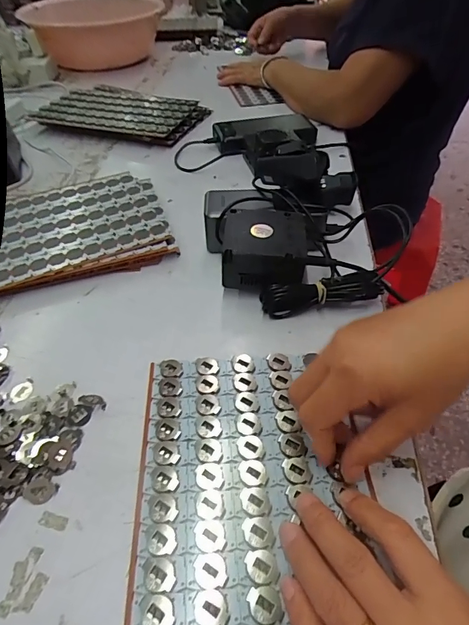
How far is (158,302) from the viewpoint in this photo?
385 millimetres

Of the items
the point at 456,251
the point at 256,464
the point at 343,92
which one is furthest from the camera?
the point at 456,251

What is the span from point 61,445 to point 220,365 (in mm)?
132

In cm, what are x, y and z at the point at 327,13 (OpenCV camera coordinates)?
(20.5, -66.1, 86.6)

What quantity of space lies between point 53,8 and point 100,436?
1.19 meters

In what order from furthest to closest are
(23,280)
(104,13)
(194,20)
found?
1. (194,20)
2. (104,13)
3. (23,280)

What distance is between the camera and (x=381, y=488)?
263mm

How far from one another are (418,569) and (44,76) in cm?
103.3

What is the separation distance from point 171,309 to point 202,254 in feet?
0.29

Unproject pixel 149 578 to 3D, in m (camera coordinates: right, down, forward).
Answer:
(-0.049, 0.154, 0.227)

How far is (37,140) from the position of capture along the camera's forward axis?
0.64 metres

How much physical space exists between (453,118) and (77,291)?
2.201 feet

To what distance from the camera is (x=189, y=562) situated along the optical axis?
23.5 centimetres

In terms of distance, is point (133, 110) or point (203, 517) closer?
point (203, 517)

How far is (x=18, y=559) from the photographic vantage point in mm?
239

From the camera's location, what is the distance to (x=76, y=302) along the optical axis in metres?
0.39

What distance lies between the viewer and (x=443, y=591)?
184 mm

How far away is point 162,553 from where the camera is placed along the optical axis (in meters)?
0.23

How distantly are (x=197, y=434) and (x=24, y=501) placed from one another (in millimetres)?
121

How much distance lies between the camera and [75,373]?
33.1cm

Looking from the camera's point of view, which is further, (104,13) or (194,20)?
(194,20)

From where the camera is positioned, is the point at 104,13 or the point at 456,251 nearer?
the point at 104,13

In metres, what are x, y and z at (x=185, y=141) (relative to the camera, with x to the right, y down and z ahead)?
(-0.077, -0.269, 0.617)
